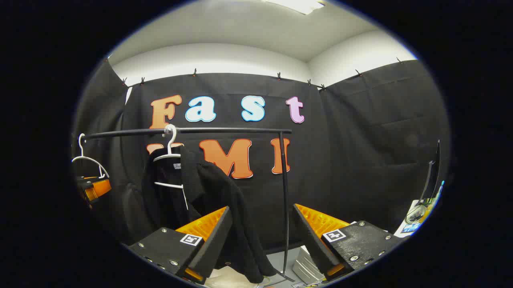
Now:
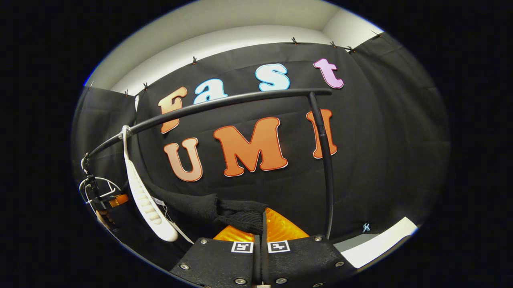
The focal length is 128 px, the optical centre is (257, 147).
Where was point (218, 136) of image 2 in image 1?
[203, 146]
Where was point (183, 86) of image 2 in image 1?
[179, 94]
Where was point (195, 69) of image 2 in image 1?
[194, 81]
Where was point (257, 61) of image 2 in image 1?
[245, 90]
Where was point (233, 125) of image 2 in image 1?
[216, 140]
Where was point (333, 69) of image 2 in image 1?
[300, 107]
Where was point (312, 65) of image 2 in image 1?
[284, 101]
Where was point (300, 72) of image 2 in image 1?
[274, 106]
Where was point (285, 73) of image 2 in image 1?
[263, 106]
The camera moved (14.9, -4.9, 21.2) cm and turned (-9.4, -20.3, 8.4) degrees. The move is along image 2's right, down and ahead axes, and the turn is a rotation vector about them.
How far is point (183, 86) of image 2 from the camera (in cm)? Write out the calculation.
Match in image 1: (179, 94)
Lens distortion: too large to triangulate
Depth by eye ≈ 75.3 cm
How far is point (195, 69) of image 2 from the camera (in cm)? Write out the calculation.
Match in image 1: (194, 81)
Lens distortion: too large to triangulate
Depth by eye ≈ 73.5 cm
